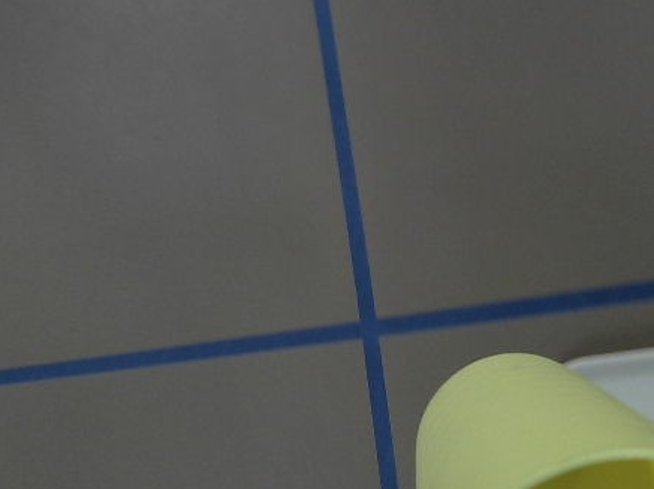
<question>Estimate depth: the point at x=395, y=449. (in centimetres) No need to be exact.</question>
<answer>Approximately 37 centimetres</answer>
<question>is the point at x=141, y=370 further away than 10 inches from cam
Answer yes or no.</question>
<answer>Yes</answer>
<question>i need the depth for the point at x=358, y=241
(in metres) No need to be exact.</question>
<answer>Approximately 0.37 metres</answer>
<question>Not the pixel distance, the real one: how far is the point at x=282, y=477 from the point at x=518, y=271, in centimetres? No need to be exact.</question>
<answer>Approximately 17 centimetres</answer>
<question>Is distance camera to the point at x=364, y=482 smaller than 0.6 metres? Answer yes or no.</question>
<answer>Yes</answer>
